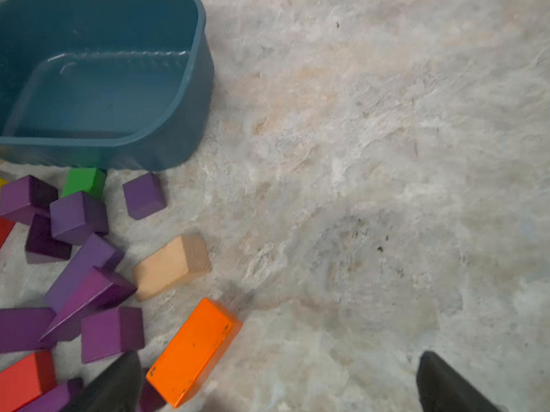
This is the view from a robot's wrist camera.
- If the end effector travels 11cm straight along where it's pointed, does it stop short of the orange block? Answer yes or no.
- no
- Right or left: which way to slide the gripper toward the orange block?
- left
